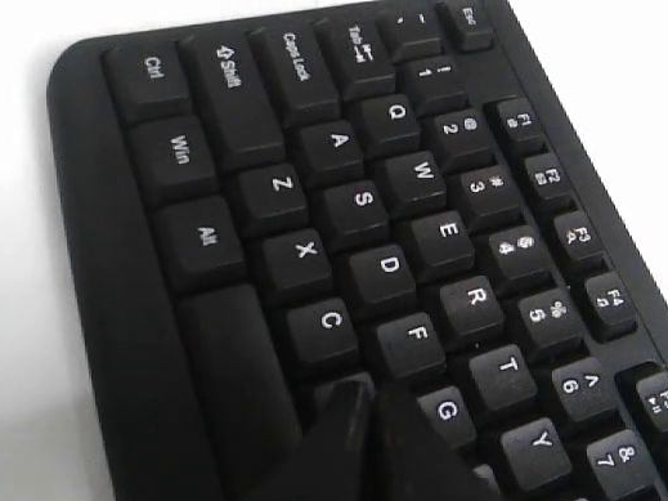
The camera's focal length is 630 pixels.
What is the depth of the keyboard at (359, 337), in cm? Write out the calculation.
Actual size ≈ 14.9 cm
Edge pixels: (92, 372), (662, 298)
Size in the image = sqrt((662 - 92)^2 + (372 - 298)^2) = 575 px
Depth = focal length * actual size / size in the image = 630 * 14.9 / 575 = 16.3 cm
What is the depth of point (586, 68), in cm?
23.2
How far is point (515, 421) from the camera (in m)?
0.15
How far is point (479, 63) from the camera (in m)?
0.19
